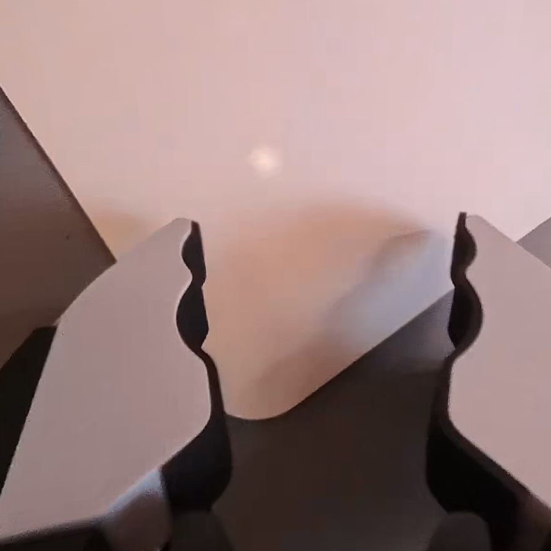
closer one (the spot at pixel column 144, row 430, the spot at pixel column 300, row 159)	The spot at pixel column 144, row 430.
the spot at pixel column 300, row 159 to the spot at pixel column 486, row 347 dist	9.6 cm.
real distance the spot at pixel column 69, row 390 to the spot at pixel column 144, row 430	1.5 cm.
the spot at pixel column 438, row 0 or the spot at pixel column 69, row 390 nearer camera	The spot at pixel column 69, row 390.
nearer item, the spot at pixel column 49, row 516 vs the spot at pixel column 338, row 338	The spot at pixel column 49, row 516.
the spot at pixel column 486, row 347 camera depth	8.2 cm.
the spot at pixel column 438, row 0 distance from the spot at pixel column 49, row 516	17.0 cm.
